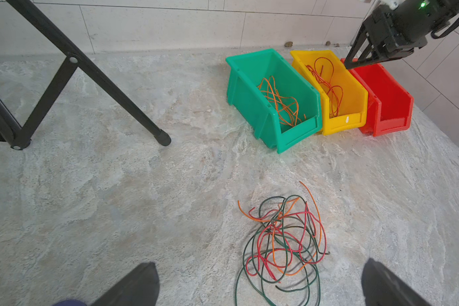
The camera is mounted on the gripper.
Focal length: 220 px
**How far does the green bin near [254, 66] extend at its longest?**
18.5cm

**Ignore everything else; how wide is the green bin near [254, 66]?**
13.1cm

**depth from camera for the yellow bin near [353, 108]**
47.9cm

